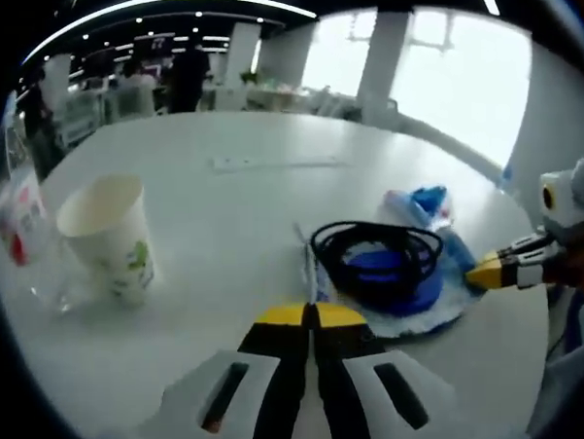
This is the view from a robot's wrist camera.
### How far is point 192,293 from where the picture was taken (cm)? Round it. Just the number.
14

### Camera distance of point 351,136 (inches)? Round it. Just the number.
28

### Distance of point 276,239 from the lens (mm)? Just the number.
204

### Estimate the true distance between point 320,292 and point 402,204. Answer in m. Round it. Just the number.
0.22

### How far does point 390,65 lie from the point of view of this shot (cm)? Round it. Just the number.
197

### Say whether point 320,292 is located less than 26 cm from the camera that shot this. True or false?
true

